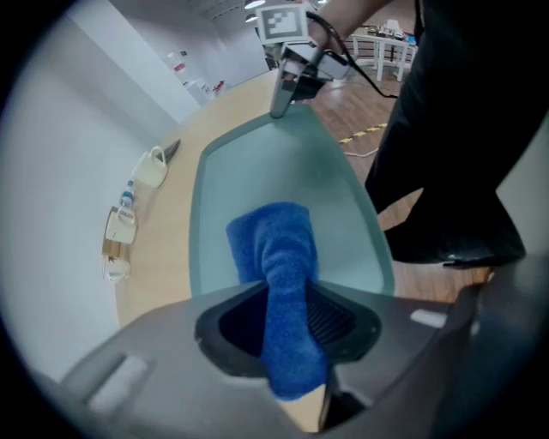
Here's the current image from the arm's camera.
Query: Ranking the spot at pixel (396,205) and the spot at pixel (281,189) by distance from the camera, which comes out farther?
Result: spot at pixel (396,205)
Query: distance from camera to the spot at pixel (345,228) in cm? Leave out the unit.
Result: 12.0
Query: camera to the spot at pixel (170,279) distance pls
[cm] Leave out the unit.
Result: 17.8
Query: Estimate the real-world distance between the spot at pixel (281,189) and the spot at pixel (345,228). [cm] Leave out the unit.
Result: 8.6
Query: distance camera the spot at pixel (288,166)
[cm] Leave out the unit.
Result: 16.7
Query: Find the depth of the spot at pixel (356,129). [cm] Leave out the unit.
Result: 96.6
